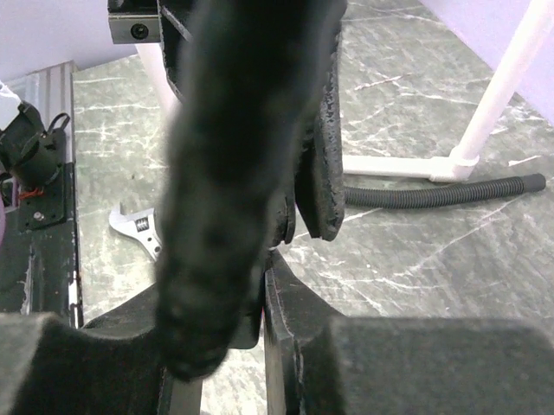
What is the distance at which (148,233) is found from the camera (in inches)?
19.94

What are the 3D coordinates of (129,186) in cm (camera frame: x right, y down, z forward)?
(-22.9, -3.3, 56.6)

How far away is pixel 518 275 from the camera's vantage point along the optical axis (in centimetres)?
45.7

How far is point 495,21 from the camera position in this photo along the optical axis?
2.019 feet

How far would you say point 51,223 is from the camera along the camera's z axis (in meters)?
0.53

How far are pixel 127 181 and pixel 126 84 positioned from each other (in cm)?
23.5

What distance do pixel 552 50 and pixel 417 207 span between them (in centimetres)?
30.0

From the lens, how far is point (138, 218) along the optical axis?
1.707ft

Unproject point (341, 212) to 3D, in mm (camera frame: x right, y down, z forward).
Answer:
(15, 1, 91)

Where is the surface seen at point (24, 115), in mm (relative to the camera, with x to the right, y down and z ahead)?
(-335, -122, 473)

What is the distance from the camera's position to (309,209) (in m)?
0.10

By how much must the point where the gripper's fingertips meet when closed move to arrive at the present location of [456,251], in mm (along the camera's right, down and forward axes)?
(237, 36, 330)

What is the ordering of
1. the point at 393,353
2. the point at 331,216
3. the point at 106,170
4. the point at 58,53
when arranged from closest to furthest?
the point at 393,353 < the point at 331,216 < the point at 106,170 < the point at 58,53

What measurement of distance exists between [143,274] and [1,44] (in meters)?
0.56

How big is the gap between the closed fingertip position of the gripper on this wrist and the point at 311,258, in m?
0.34

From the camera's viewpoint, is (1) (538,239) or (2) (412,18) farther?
(2) (412,18)

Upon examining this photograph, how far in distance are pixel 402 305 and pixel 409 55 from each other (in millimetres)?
454

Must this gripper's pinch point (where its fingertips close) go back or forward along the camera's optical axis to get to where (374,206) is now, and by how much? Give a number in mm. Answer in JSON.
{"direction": "forward", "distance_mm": 365}

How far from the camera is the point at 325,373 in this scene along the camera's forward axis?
0.135 feet

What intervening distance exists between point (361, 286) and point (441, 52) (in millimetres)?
463

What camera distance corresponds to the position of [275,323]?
74 millimetres

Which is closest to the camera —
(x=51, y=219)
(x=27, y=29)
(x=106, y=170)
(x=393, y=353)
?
(x=393, y=353)

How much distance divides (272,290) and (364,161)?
455 millimetres

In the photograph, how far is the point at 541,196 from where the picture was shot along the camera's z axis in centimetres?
51.0

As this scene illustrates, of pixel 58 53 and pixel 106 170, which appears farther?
pixel 58 53

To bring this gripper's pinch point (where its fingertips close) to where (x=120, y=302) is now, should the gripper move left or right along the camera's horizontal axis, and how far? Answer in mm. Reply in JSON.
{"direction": "left", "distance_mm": 185}

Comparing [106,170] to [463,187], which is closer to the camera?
[463,187]
